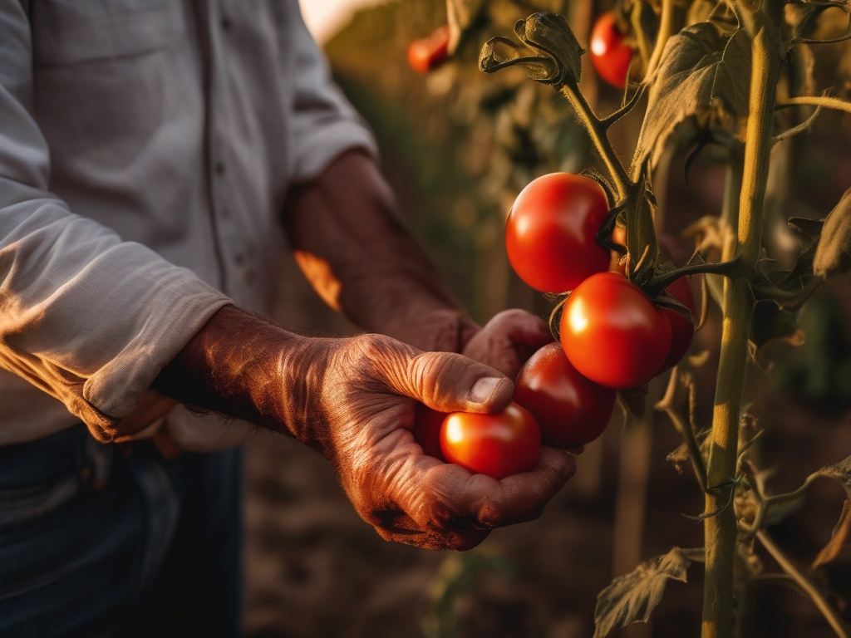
Need to know the nearer one: pixel column 640, row 257 or pixel column 117, row 338. Pixel column 640, row 257, by the look of it.
From this vantage point, how far off is the tomato at column 557, row 232? It's 74.7cm away.
In this picture, how far from the camera is pixel column 437, row 332? Roughly 103.7cm.
Pixel column 69, row 301: more than 140cm from the lens or not? (yes/no) no
